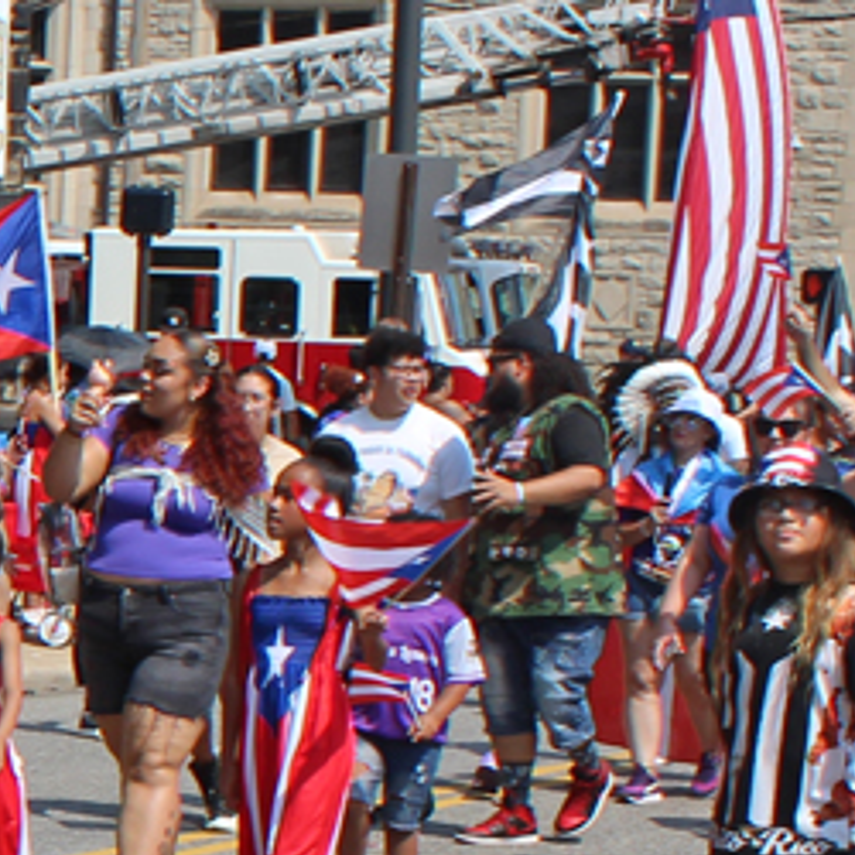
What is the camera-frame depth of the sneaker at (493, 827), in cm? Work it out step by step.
Opposite edges: (457, 835), (539, 833)
Actual size parallel to the image plane ≈ 31.7 cm
Size in pixels = √((539 - 457)² + (835 - 833)²) = 82 px
Focal length ≈ 4060 px
Depth = focal length · actual size / size in pixels = 4060 · 31.7 / 82 = 1569.5 cm
